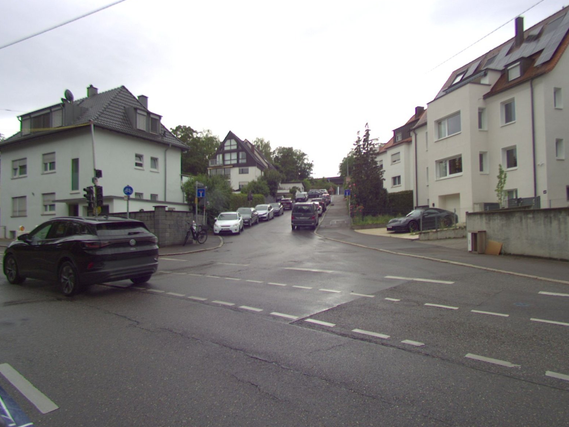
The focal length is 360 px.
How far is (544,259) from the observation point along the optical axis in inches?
435

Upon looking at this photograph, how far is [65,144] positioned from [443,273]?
26567 mm

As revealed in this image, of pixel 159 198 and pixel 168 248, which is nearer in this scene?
pixel 168 248

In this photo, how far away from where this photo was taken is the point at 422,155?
3215 centimetres

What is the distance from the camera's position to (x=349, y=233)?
79.6ft

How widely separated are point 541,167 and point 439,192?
23.7 feet

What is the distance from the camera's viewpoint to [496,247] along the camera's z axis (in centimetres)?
1282

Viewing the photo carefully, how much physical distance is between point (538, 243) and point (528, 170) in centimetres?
1364

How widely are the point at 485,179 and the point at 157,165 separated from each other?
80.5 feet

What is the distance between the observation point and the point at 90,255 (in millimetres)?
6741

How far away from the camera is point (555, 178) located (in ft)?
70.2

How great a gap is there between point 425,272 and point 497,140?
65.5 ft

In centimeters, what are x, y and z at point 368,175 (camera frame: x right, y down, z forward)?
(737, -322, 3183)

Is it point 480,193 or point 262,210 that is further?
point 262,210

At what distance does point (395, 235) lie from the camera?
810 inches

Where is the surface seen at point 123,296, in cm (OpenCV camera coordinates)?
(-1162, 583, 2619)

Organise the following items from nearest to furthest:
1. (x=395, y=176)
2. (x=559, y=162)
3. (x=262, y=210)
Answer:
(x=559, y=162), (x=262, y=210), (x=395, y=176)

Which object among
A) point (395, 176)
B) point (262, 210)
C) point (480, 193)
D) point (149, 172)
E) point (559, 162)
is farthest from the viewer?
point (395, 176)

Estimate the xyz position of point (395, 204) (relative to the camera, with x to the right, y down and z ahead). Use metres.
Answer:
(10.43, -0.79, 34.04)

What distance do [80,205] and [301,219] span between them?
49.2 feet

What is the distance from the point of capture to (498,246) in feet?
41.8

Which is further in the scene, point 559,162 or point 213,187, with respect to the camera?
point 213,187

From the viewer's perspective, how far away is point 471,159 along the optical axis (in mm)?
24894
